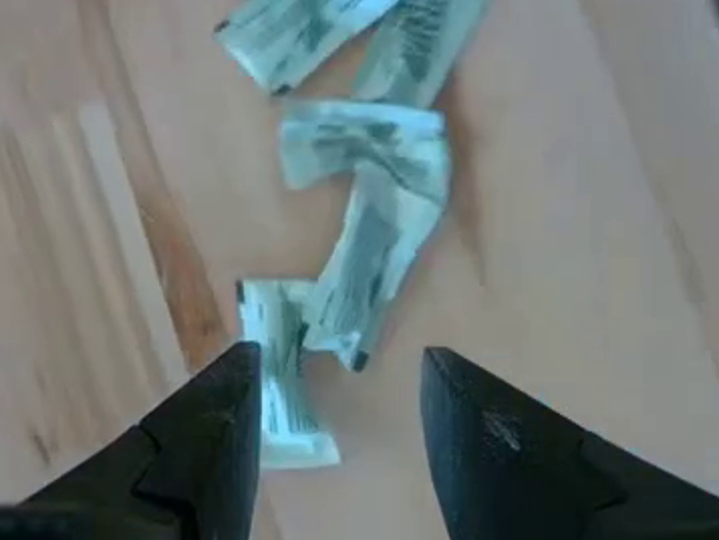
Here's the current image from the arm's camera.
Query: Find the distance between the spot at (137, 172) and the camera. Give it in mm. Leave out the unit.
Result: 209
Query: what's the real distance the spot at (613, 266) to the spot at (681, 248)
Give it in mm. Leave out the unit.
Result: 28
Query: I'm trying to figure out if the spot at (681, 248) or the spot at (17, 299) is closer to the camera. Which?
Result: spot at (17, 299)
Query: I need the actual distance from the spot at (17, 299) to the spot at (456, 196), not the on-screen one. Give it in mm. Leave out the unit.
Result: 150
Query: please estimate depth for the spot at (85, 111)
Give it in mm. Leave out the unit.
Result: 207
